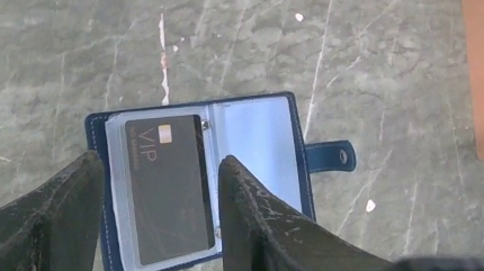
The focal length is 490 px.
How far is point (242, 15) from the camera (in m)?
0.353
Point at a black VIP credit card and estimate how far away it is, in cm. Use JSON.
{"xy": [166, 139], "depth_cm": 30.0}
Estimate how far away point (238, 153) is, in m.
0.323
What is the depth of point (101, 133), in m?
0.287
